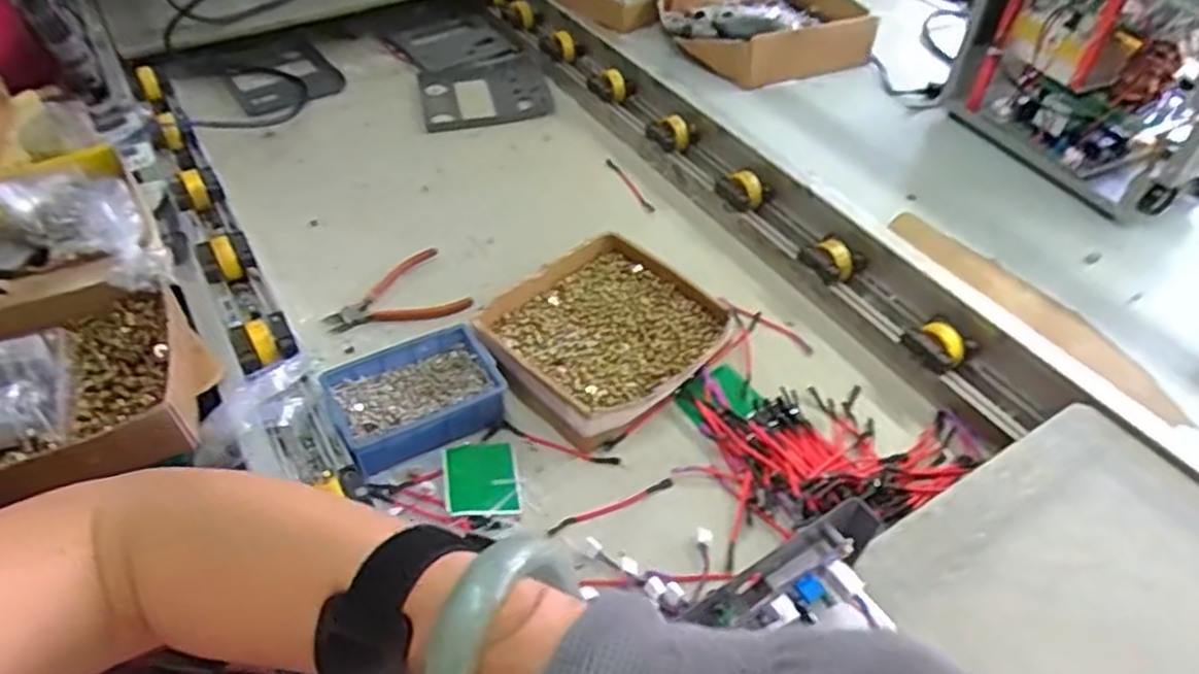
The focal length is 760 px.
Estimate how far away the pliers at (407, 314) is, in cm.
83.2
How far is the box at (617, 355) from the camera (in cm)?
77.1
